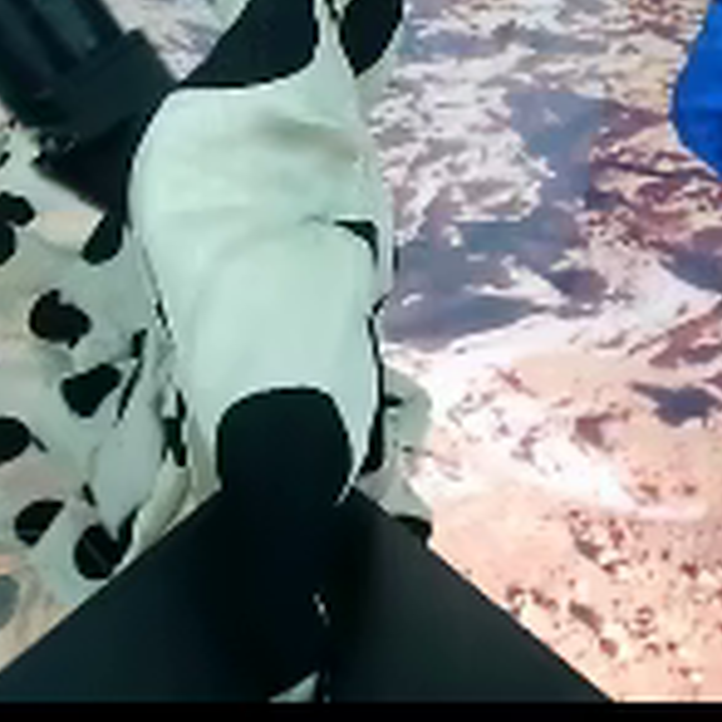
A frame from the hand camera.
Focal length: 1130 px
> What is the Euclidean distance between the surface at [498, 228] and the surface at [415, 351]?
Approximately 9.5cm
> Please report the distance between the lens and the surface at [719, 36].
Approximately 67.2cm
> Give the 3D distance separating the surface at [704, 144] and the surface at [719, 36].
Approximately 8.2cm
